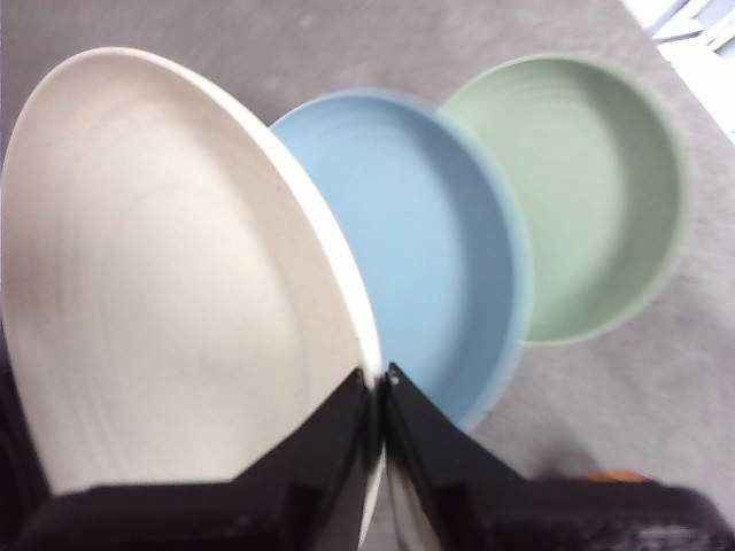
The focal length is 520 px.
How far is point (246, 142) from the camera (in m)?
0.136
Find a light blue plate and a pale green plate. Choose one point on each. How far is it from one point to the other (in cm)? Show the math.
Light blue plate: at (422, 207), depth ≈ 27.7 cm
Pale green plate: at (582, 144), depth ≈ 36.1 cm
Gap across the image ≈ 13.0 cm
Depth gap = 36.1 - 27.7 = 8.4 cm
Straight-line distance = sqrt(gap across the image^2 + depth gap^2) = sqrt(13.0^2 + 8.4^2) = 15.5 cm
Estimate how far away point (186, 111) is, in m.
0.146
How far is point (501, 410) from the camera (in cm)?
40.9
